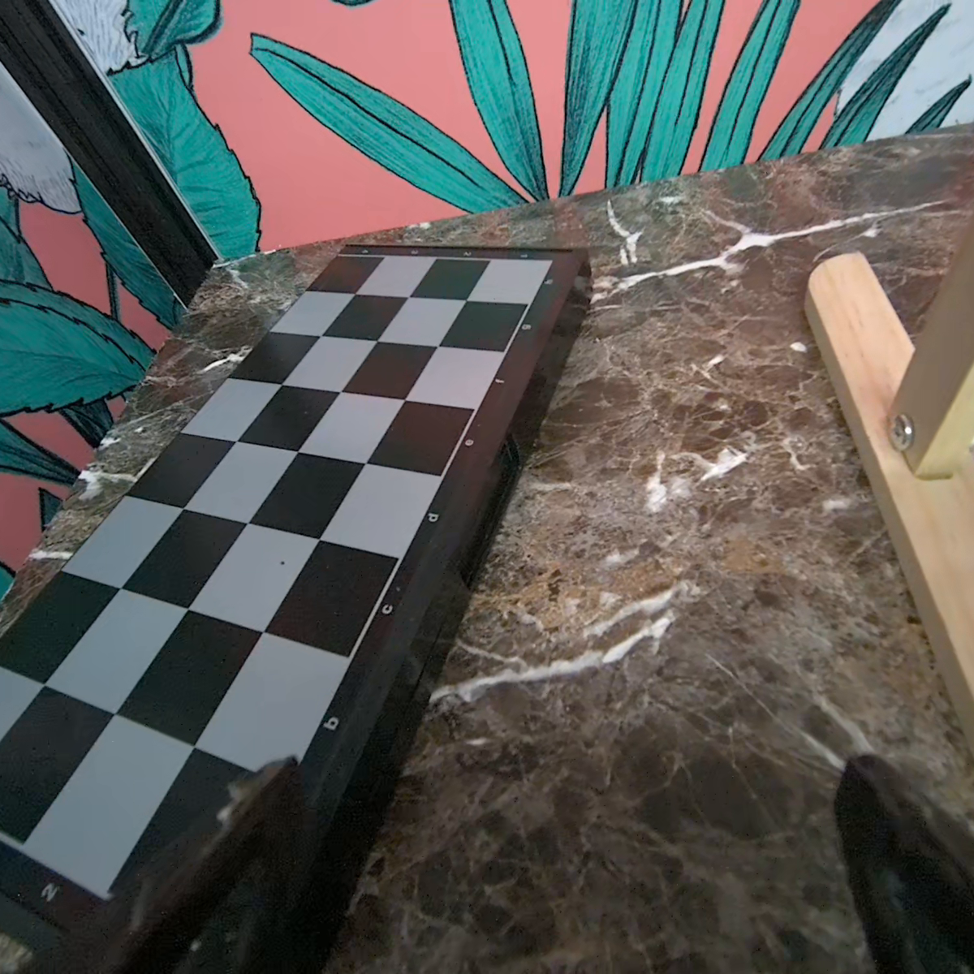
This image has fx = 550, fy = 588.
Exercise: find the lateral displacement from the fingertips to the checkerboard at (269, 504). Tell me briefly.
Roughly 10.7 centimetres left for the checkerboard.

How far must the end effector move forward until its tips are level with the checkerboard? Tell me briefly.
About 11.1 centimetres, forward only.

